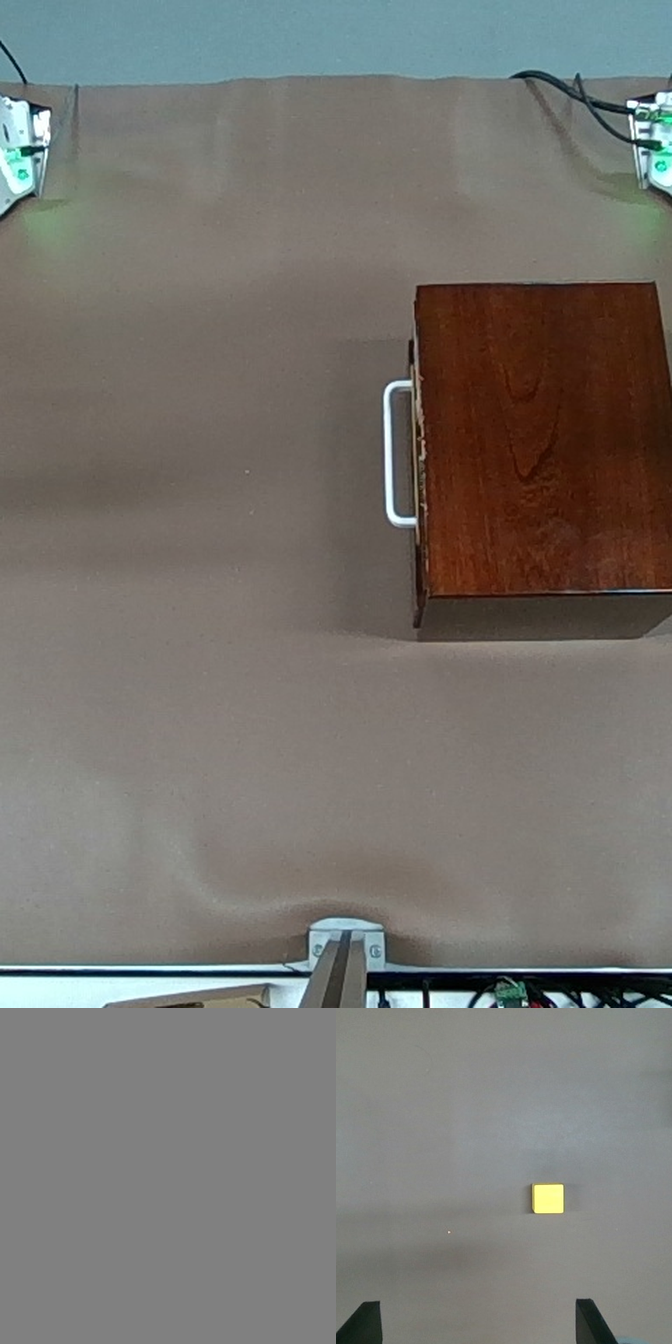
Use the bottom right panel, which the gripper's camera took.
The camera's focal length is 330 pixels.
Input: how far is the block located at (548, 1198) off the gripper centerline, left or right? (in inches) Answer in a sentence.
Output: Seen from the wrist camera, the block located at (548, 1198) is offset from the fingertips by 3.8 in right.
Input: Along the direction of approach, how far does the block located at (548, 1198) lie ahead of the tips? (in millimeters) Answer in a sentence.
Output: In the gripper's forward direction, the gap from the tips to the block located at (548, 1198) measures 398 mm.
